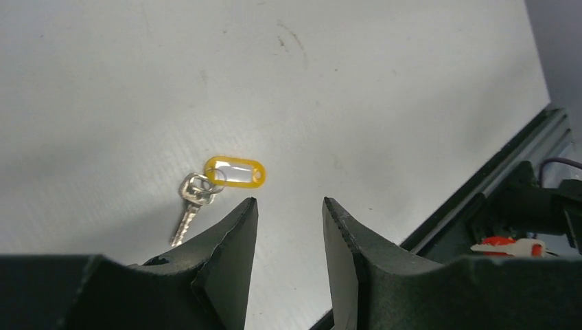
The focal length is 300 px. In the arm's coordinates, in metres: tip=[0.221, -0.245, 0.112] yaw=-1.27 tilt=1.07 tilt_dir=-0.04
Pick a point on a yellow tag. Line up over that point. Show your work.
Yellow tag: pixel (234, 172)
Spot straight below the gripper: (228, 202)
Error right in the image ≈ 0.003 m
Error up in the image ≈ 0.024 m
Image right, in the arm's axes = (cos(yaw), sin(yaw)) = (cos(-1.27), sin(-1.27)) = (0.296, -0.955)
Image up, in the arm's axes = (-sin(yaw), cos(yaw)) = (0.955, 0.296)
Move = error right × image right + error up × image up = 0.003 × (0.296, -0.955) + 0.024 × (0.955, 0.296) = (0.024, 0.004) m
Target = tip + move = (0.221, -0.245) + (0.024, 0.004) = (0.245, -0.241) m
Distance to move = √(0.024² + 0.004²) = 0.024 m
Lined up before moving (within 0.02 m)? 0.024 ≥ 0.02, so no
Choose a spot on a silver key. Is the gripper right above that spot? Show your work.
Silver key: pixel (189, 207)
Spot straight below the gripper: (228, 202)
Error right in the image ≈ -0.029 m
Error up in the image ≈ -0.003 m
Image right, in the arm's axes = (cos(yaw), sin(yaw)) = (cos(-1.27), sin(-1.27)) = (0.296, -0.955)
Image up, in the arm's axes = (-sin(yaw), cos(yaw)) = (0.955, 0.296)
Move = error right × image right + error up × image up = -0.029 × (0.296, -0.955) + (-0.003) × (0.955, 0.296) = (-0.011, 0.027) m
Target = tip + move = (0.221, -0.245) + (-0.011, 0.027) = (0.210, -0.218) m
Distance to move = √((-0.011)² + 0.027²) = 0.029 m
Lined up (within 0.02 m)? 0.029 ≥ 0.02, so no
